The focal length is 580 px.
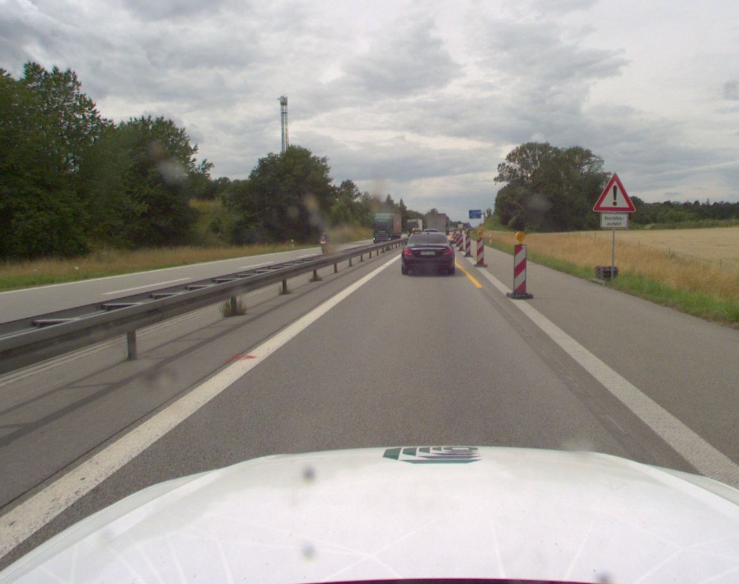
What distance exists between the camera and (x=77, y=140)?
50874 millimetres

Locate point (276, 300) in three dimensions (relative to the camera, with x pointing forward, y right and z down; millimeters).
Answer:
(14482, -2169, 163)

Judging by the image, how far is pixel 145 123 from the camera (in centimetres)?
6596

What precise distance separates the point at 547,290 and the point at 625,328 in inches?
222

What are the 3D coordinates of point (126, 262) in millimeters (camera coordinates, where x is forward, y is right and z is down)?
(44224, -17447, -2315)

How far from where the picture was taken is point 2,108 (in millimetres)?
45098

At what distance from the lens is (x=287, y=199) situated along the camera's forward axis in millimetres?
76859

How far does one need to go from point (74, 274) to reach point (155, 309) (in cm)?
2411

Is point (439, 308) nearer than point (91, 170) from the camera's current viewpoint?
Yes

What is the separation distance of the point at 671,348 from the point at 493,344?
223cm

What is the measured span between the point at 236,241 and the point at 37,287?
53.1 m

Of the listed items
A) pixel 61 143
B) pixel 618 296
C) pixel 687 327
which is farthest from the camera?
pixel 61 143

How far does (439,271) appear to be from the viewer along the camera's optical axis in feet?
69.6

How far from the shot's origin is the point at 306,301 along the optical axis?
13.2m

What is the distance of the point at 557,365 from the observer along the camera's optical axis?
253 inches

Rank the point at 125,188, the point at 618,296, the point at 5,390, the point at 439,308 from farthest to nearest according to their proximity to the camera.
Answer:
the point at 125,188 > the point at 618,296 > the point at 439,308 > the point at 5,390

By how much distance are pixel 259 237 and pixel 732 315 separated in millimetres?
70185

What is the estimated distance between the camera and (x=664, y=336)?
7838 millimetres

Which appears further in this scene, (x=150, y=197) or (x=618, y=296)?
(x=150, y=197)

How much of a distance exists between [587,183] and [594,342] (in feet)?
28.1

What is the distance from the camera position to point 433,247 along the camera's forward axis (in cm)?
1823

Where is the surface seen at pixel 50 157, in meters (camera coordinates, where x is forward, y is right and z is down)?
(46.92, -24.62, -10.49)

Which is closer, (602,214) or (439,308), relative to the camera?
(439,308)
